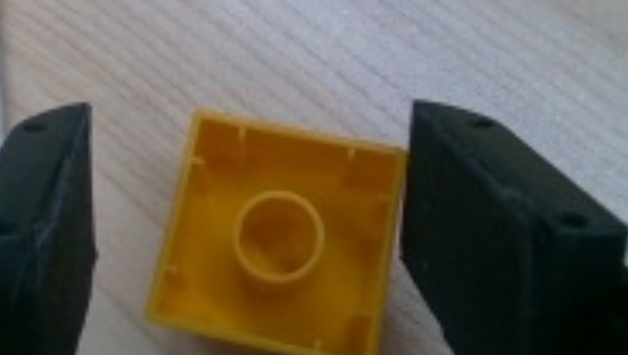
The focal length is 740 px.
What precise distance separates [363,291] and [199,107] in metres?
0.054

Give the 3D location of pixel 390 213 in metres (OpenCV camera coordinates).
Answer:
(0.009, 0.004, 0.094)

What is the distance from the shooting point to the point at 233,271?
0.109 metres

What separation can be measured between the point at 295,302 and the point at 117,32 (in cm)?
6.4

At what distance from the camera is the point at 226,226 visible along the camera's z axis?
0.112m

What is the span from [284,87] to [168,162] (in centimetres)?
2.5

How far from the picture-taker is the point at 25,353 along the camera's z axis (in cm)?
6.9

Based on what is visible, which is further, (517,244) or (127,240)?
(127,240)

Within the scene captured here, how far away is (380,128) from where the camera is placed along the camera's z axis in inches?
5.33

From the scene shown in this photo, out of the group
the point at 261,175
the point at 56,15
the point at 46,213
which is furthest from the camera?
the point at 56,15

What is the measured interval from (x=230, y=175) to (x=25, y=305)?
0.050 metres

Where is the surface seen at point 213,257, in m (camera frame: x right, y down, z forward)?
(-0.015, 0.012, 0.109)

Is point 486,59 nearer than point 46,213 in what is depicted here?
No

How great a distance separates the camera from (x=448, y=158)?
0.294ft

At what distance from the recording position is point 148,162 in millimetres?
131

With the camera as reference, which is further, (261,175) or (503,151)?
(261,175)

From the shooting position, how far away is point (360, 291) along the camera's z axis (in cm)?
10.0

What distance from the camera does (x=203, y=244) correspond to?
110 millimetres

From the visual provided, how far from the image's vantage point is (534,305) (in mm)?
75

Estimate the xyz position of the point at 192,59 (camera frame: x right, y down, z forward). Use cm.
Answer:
(-2.3, -2.2, 13.6)

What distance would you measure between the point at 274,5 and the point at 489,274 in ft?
0.250

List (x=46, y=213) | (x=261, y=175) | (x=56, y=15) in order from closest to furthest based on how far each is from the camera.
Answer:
(x=46, y=213), (x=261, y=175), (x=56, y=15)
